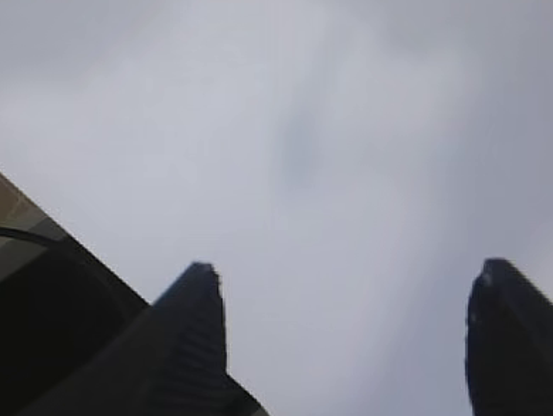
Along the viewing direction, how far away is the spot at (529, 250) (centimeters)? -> About 30.4 cm.
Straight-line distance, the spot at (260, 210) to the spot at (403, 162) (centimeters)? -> Close to 7.3 cm.
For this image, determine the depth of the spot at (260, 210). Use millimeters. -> It's roughly 340 mm from the lens.
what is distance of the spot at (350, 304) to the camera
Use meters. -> Close to 0.331 m.
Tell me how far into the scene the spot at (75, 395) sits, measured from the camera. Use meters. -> About 0.083 m from the camera.
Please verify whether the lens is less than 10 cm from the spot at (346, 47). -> no
